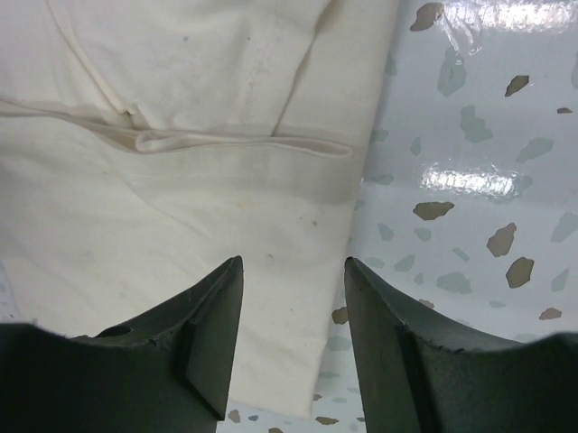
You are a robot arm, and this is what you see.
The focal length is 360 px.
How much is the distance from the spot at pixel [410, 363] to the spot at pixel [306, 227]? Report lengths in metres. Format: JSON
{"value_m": 0.142}
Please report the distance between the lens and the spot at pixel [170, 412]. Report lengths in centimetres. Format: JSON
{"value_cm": 6.9}
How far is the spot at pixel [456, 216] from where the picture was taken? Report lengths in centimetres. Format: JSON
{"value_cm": 18.5}
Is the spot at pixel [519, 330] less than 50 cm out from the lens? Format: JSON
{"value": true}
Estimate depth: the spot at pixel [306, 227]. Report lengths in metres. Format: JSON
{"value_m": 0.204}
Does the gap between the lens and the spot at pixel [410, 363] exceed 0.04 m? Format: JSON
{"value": true}
